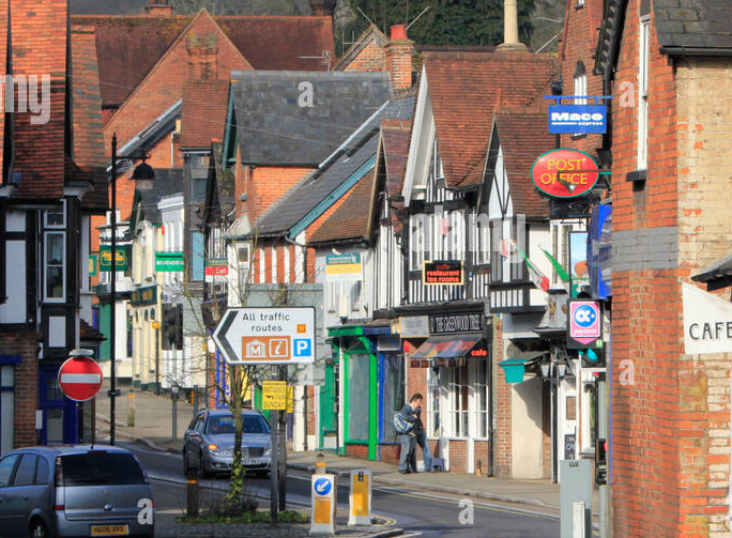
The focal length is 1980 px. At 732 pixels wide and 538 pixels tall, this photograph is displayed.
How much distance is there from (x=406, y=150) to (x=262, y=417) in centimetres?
1068

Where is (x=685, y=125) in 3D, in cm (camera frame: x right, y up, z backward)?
(350, 157, -2155)

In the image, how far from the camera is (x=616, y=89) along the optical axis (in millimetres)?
25153

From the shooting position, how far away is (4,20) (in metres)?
44.9

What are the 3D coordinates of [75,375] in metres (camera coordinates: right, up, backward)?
(-5.56, -2.05, -38.23)

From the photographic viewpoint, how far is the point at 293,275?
69910mm

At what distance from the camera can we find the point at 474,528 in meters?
35.7

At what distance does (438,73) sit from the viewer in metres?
54.8

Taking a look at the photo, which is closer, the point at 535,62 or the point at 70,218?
the point at 70,218

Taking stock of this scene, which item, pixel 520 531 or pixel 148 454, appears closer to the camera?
pixel 520 531

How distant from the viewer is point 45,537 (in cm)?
3002

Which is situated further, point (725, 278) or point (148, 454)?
point (148, 454)

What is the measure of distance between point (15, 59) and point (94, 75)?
24.3 ft

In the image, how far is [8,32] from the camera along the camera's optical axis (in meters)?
45.6

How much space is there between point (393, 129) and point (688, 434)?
39.6 metres

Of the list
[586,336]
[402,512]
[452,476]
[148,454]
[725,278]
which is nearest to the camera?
[725,278]

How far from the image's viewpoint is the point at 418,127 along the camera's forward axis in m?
56.7

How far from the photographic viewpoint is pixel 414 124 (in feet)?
187

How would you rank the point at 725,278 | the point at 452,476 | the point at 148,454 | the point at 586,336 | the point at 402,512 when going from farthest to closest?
the point at 148,454 → the point at 452,476 → the point at 402,512 → the point at 586,336 → the point at 725,278

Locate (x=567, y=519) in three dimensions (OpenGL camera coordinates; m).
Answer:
(2.76, -3.43, -27.01)

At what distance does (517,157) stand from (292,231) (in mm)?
20391

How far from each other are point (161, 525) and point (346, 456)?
27.7 meters

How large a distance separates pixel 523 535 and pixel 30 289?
16.2 m
